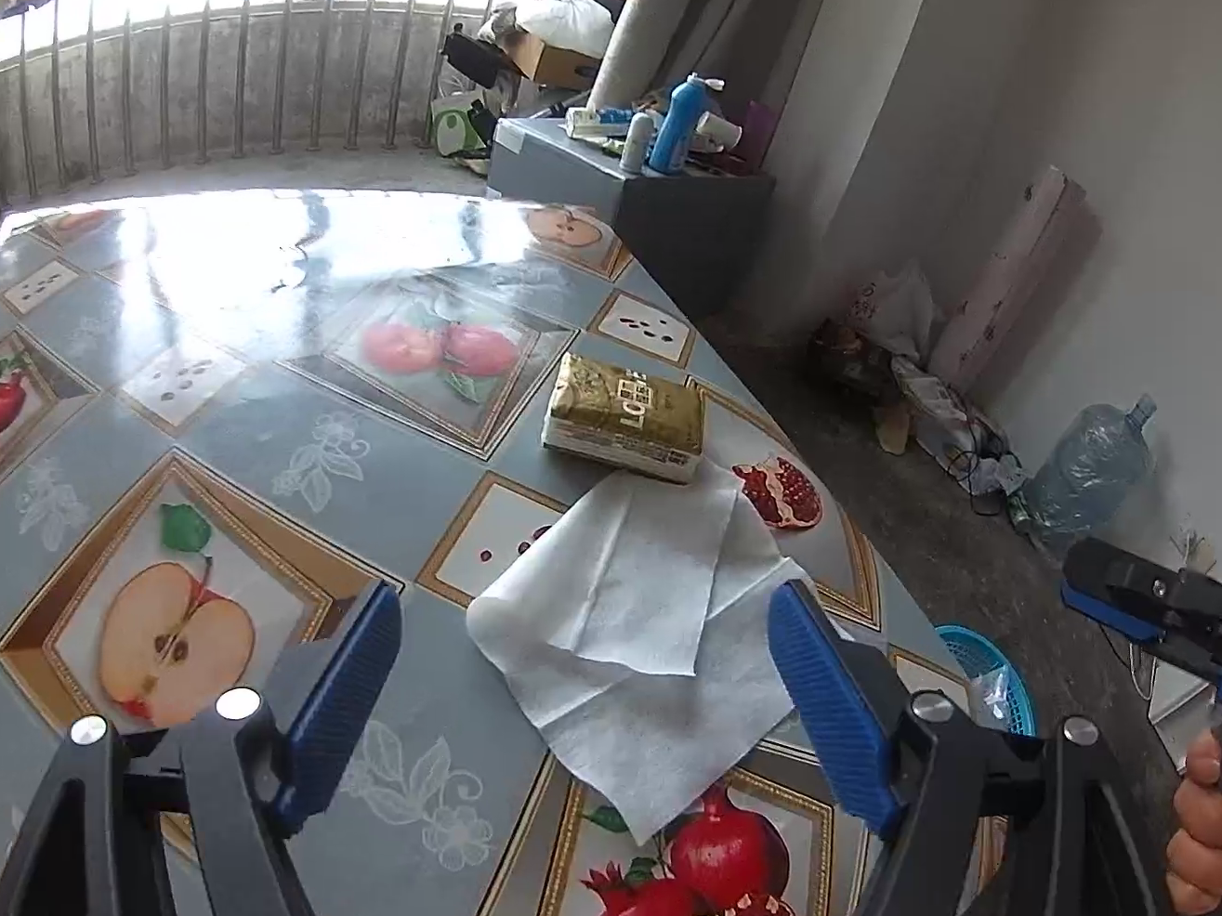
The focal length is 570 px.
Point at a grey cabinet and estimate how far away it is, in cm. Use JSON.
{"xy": [662, 193], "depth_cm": 94.2}
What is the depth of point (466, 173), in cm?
182.5
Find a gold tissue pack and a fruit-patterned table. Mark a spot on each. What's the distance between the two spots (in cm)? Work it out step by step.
Gold tissue pack: at (626, 418), depth ≈ 26.6 cm
Fruit-patterned table: at (225, 416), depth ≈ 24.3 cm
Difference across the image ≈ 19.6 cm
Depth difference = 26.6 − 24.3 = 2.3 cm
Total distance = √(difference across the image² + depth difference²) = √(19.6² + 2.3²) = 19.7 cm
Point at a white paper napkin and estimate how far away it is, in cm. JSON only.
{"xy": [634, 621], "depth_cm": 22.4}
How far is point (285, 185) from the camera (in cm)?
151.0
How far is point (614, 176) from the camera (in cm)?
86.3
